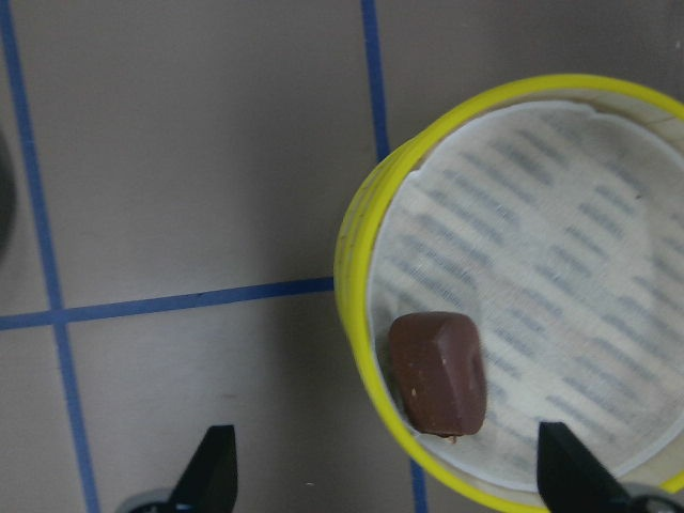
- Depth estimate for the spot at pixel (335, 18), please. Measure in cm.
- 34.1cm.
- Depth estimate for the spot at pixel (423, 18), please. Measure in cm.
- 34.5cm.
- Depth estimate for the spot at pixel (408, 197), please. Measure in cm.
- 26.4cm.
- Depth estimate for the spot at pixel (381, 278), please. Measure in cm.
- 26.6cm.
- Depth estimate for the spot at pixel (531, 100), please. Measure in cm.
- 25.2cm.
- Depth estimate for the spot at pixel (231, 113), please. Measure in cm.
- 34.3cm.
